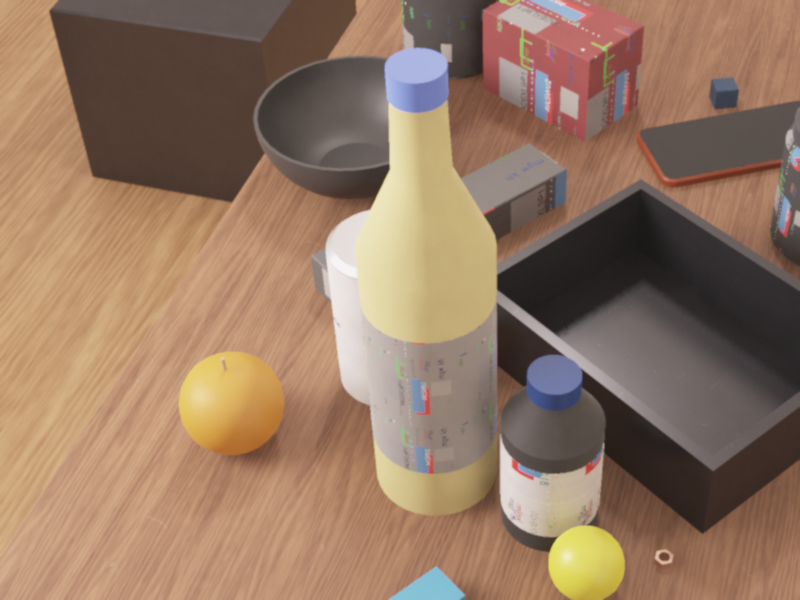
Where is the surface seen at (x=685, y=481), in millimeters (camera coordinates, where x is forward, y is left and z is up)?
(799, -168, -107)

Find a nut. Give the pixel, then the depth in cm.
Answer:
(666, 555), 79.9 cm

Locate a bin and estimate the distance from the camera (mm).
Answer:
[665,345], 922 mm

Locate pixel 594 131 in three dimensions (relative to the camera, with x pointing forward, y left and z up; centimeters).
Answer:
(109.6, -15.7, 13.6)

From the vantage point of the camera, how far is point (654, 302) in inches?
37.50

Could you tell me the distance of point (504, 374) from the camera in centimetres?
91.4

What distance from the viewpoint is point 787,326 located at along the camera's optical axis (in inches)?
35.39

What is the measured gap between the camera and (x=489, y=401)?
0.788 meters

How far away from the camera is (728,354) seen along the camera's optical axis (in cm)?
91.3

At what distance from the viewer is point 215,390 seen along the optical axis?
837 millimetres

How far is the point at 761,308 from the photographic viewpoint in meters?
0.912

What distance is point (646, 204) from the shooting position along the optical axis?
95.9 cm

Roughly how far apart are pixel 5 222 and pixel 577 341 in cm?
184.0

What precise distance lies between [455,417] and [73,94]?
6.183 feet

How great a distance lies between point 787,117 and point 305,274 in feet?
1.351

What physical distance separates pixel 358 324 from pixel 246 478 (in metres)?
0.122

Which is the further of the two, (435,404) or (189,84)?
(189,84)

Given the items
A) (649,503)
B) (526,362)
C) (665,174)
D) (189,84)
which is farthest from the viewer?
(189,84)

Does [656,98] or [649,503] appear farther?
[656,98]
